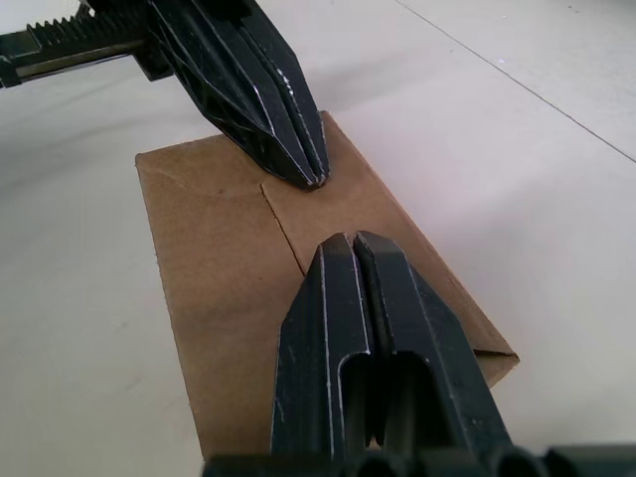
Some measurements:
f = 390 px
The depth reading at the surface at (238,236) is 11 cm.
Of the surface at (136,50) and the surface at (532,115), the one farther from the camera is the surface at (532,115).
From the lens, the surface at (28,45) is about 11 cm away.
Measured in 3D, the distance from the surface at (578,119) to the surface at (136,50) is 23 cm.
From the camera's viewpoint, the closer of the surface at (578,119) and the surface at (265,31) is the surface at (265,31).
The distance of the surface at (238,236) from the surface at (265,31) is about 6 cm.
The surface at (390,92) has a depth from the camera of 24 cm.
